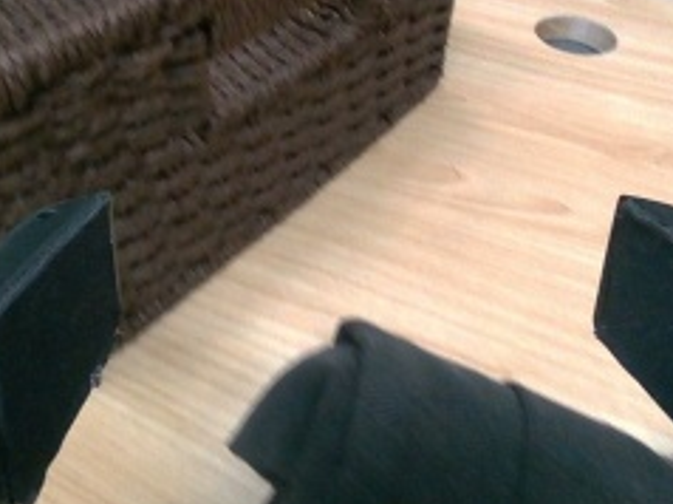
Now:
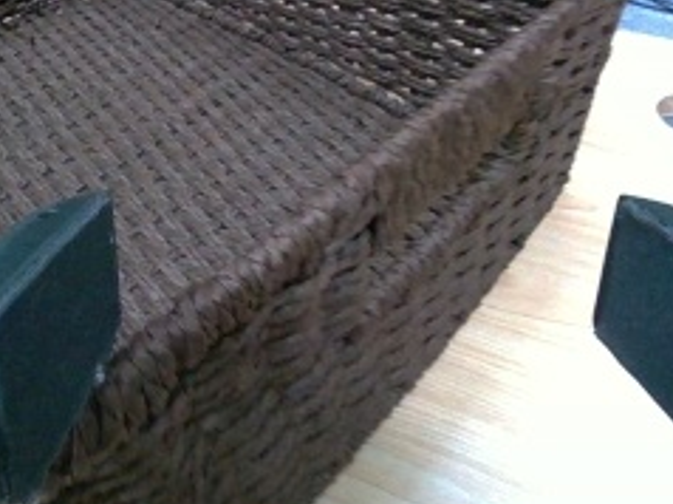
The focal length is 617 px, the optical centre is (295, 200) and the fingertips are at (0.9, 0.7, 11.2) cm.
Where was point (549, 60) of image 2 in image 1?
out of view
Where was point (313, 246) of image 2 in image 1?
[145, 19]
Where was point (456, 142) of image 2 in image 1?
out of view
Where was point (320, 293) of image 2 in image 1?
[160, 68]
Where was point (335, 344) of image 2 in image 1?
[187, 134]
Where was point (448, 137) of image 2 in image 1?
out of view
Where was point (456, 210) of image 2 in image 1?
[303, 54]
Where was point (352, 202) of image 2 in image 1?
out of view
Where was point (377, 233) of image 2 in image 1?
[212, 36]
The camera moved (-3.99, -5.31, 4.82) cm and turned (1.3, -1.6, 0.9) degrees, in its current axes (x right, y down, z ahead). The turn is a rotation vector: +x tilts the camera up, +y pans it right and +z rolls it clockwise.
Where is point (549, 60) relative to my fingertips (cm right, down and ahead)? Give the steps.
Same point in image 1: out of view, so can't triangulate
Estimated depth ≈ 18.5 cm
Right of the camera = (x - centre x) · depth / focal length = (549 - 295) · 18.5 / 617 = 7.6 cm
Down from the camera = (y - centre y) · depth / focal length = (60 - 200) · 18.5 / 617 = -4.2 cm
From the fingertips = (right, down, depth) - fingertips = (7.6, -4.2, 18.5) - (0.9, 0.7, 11.2) = (6.7, -4.9, 7.3) cm
Between the fingers? no
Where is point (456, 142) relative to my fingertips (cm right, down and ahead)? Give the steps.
Same point in image 1: out of view, so can't triangulate
Estimated depth ≈ 15.4 cm
Right of the camera = (x - centre x) · depth / focal length = (456 - 295) · 15.4 / 617 = 4.0 cm
Down from the camera = (y - centre y) · depth / focal length = (142 - 200) · 15.4 / 617 = -1.4 cm
From the fingertips = (right, down, depth) - fingertips = (4.0, -1.4, 15.4) - (0.9, 0.7, 11.2) = (3.1, -2.1, 4.2) cm
Between the fingers? no
